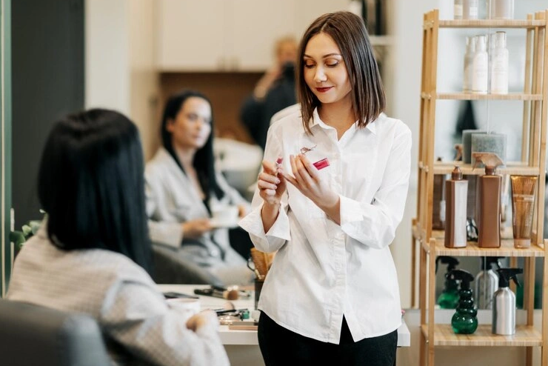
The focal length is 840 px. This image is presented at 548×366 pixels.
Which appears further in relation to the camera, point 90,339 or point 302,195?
point 302,195

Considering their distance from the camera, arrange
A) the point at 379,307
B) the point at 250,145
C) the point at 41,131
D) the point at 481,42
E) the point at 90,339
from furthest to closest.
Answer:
1. the point at 250,145
2. the point at 41,131
3. the point at 481,42
4. the point at 379,307
5. the point at 90,339

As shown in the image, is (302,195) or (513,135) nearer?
(302,195)

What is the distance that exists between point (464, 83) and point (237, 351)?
1072 millimetres

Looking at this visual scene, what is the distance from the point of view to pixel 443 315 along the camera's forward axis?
8.67ft

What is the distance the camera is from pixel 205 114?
3976 mm

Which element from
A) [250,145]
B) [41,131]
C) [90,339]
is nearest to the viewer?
[90,339]

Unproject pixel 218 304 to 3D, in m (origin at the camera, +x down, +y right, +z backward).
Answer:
(0.37, -0.17, -2.61)

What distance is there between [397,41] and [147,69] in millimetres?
3158

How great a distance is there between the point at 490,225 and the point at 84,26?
3.31m

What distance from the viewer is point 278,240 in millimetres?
2006

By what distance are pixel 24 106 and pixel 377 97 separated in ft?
10.2

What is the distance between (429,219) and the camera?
2.46m

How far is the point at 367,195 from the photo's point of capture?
1.98 meters

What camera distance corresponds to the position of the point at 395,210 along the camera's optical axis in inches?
77.7

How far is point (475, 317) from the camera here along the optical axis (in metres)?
2.46

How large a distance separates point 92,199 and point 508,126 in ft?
14.6

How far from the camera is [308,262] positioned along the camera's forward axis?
1996 mm

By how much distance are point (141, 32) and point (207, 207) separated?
288 centimetres

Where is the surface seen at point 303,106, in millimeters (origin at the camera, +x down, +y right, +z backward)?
(-187, 73, -2063)

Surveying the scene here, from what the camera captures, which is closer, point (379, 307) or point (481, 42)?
point (379, 307)

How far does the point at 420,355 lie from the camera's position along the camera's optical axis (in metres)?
2.62

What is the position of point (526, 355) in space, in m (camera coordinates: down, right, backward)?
(0.54, 0.79, -2.65)
